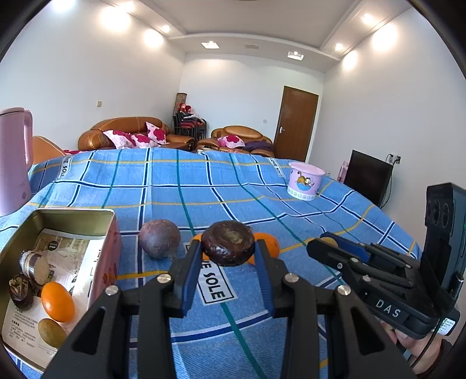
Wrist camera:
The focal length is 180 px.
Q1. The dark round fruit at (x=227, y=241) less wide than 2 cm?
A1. nope

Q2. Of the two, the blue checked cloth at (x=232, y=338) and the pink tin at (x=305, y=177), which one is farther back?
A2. the pink tin

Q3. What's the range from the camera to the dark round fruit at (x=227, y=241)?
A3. ~11.6 cm

